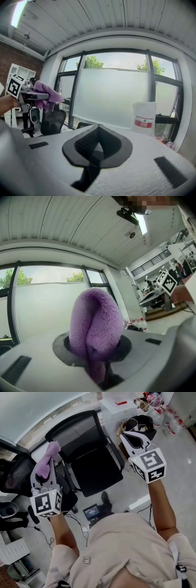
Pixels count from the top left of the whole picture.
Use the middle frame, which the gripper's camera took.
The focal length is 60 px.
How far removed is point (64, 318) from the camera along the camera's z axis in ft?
3.000

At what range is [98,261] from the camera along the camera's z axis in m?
1.957

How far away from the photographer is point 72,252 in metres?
1.209

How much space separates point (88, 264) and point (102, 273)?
0.828 m

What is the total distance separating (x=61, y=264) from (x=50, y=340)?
5.612ft

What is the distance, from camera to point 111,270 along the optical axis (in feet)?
7.923

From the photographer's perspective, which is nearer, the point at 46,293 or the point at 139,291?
the point at 46,293

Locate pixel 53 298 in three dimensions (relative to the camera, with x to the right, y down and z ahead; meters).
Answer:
(-0.832, 0.092, 0.902)

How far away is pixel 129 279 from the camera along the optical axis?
1.980 m

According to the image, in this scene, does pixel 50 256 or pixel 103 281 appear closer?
pixel 50 256

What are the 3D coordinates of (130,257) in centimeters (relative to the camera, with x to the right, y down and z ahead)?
(176.9, -190.4, 264.1)

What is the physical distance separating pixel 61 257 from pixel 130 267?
7825mm

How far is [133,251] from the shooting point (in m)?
2.302

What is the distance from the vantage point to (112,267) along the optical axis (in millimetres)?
2736

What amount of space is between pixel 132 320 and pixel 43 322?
2345 millimetres

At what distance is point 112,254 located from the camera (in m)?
2.188

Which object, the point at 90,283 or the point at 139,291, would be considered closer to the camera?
the point at 90,283
